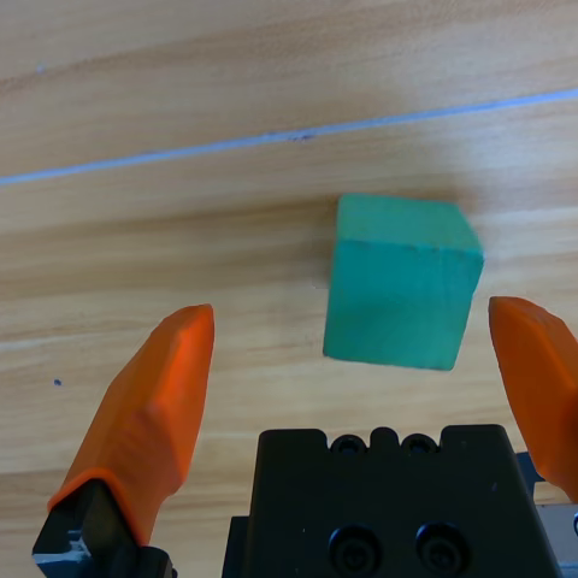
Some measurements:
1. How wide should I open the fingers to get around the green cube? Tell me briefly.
0.040 m wide.
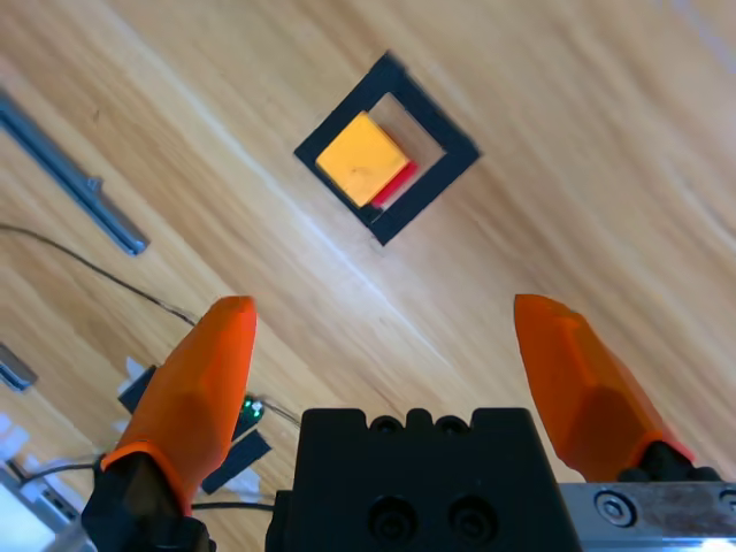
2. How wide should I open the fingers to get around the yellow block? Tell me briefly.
0.041 m wide.
